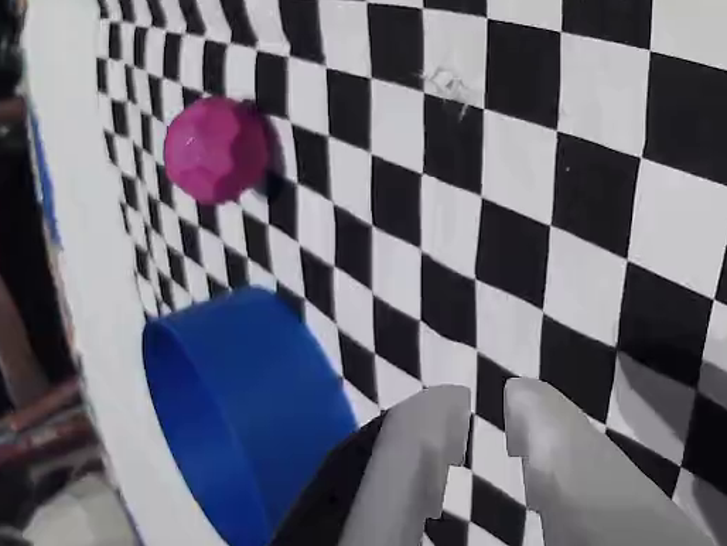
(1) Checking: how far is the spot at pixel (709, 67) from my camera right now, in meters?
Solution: 0.113
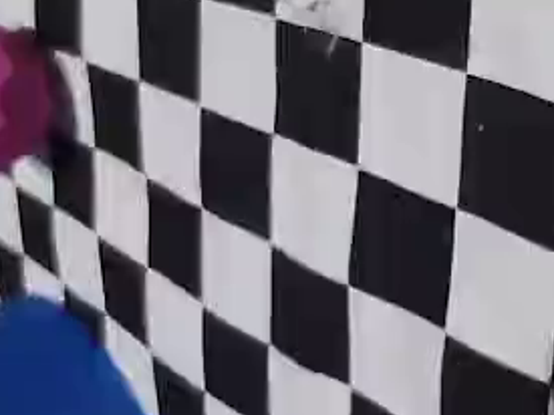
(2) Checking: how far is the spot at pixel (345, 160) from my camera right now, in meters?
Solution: 0.171
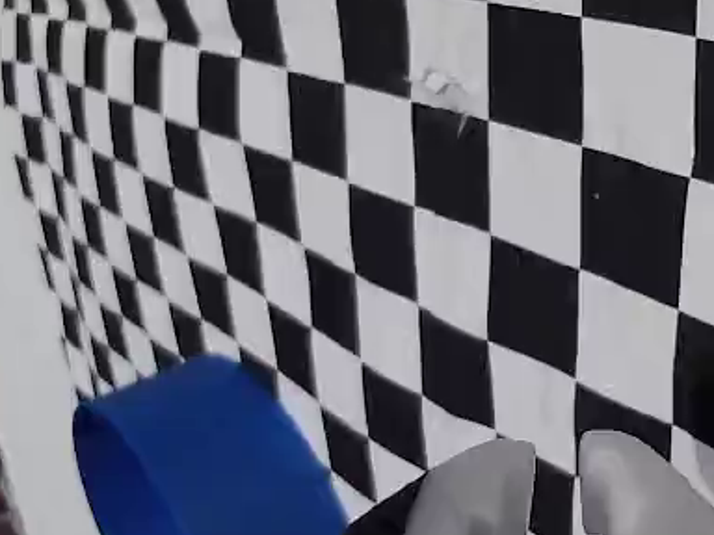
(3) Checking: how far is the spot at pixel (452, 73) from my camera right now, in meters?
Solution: 0.167
